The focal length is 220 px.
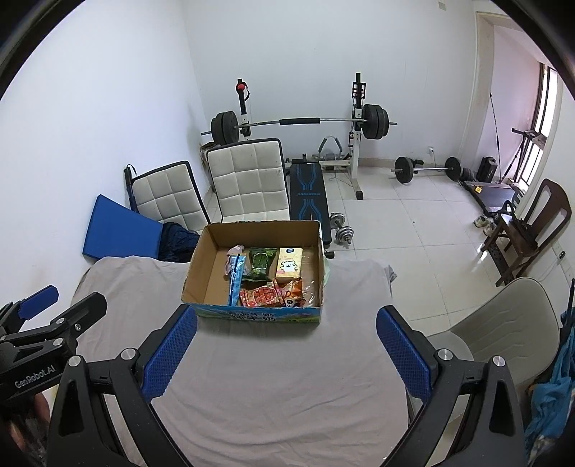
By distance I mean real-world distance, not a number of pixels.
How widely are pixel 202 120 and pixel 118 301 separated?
1.815 meters

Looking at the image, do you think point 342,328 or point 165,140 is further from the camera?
point 165,140

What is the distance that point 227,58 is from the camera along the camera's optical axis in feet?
4.500

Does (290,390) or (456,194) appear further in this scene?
(456,194)

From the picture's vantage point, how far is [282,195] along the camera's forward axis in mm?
1160

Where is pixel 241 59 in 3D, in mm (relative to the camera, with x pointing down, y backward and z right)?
(-1574, -1389, -401)

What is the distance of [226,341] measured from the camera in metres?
0.488

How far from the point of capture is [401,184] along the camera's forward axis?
1988 mm

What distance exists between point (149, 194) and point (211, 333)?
2.848 feet

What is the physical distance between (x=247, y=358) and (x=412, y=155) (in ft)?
8.187

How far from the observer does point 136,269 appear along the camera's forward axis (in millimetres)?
639

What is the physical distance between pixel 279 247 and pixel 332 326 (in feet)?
0.911

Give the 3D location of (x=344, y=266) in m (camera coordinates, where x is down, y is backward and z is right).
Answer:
(0.066, -0.606, 0.158)

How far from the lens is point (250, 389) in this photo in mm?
408

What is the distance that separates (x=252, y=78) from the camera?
1531 mm

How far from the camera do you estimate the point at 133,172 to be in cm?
92.8

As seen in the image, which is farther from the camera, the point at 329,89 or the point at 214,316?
the point at 329,89

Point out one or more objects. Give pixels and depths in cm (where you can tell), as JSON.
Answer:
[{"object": "cardboard box", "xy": [194, 266], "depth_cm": 53.2}, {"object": "green packet", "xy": [259, 264], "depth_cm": 57.6}, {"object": "beige chair", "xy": [510, 320]}, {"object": "grey cloth-covered table", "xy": [270, 377], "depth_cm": 42.6}, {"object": "yellow tissue pack", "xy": [289, 264], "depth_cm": 56.1}, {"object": "wooden chair", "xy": [531, 223]}]
